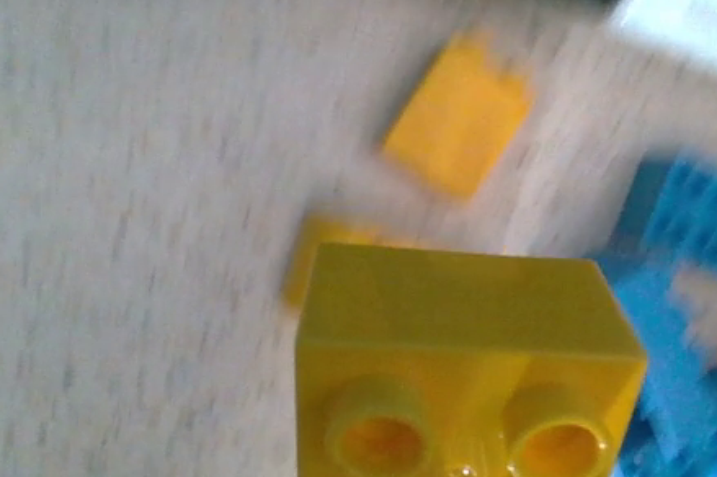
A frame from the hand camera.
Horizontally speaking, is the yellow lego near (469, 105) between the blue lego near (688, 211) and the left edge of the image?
yes
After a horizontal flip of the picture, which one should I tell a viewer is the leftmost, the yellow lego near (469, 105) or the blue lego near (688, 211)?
the blue lego
